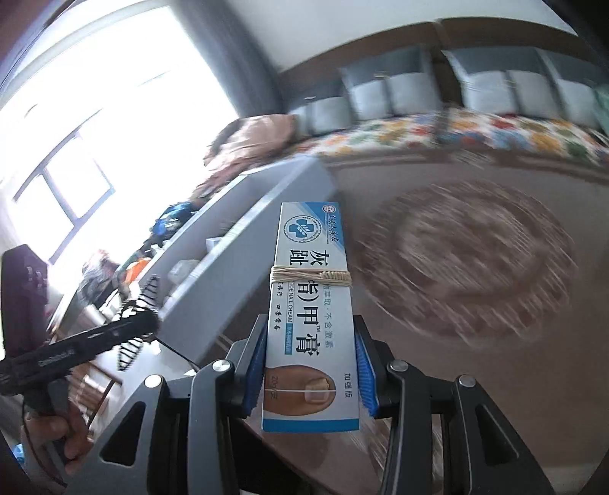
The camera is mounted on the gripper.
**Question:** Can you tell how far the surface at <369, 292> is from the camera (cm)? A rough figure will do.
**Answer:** 31 centimetres

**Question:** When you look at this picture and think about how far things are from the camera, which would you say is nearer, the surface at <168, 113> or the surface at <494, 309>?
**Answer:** the surface at <494, 309>

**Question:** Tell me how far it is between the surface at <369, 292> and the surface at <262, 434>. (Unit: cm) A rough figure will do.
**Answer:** 23 centimetres

